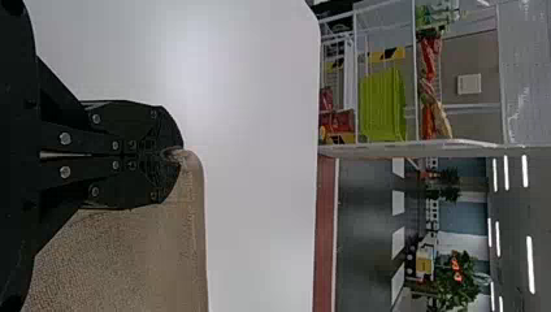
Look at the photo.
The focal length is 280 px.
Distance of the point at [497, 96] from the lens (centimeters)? 167.6
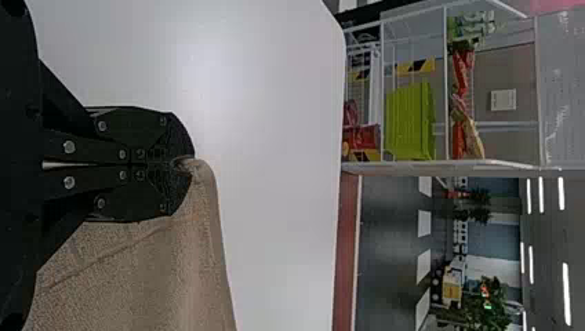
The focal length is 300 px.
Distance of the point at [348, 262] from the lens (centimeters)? 278.5
